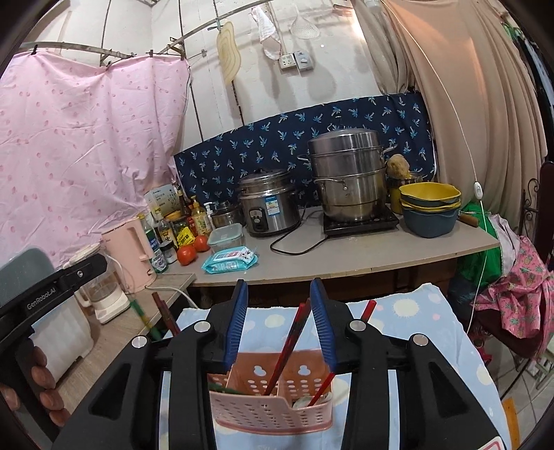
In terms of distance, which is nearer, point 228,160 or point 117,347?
point 117,347

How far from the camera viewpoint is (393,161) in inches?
29.00

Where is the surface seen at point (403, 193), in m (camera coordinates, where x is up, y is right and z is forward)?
(0.129, 0.412, 0.612)

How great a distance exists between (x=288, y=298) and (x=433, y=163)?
2.898 ft

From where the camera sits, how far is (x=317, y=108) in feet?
2.985

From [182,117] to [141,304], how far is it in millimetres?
1128

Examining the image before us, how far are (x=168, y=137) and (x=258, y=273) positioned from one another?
0.976 m

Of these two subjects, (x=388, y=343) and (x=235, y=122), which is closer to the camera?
(x=388, y=343)

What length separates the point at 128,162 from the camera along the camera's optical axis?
0.849 metres

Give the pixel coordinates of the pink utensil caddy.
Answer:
[270,405]

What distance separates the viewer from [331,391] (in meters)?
0.192

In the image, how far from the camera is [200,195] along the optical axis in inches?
48.93

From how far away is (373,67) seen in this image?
0.838m

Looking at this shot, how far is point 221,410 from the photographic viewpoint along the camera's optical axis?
201mm

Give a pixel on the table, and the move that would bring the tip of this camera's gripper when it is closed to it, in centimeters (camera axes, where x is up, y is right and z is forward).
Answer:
(346, 256), offset (-3.6, 20.5, 49.6)

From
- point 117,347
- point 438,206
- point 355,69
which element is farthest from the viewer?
point 355,69

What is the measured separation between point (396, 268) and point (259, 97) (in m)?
1.092

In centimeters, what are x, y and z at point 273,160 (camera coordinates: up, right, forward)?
(37.2, -2.4, 105.9)

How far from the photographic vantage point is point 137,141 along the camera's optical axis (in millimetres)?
860
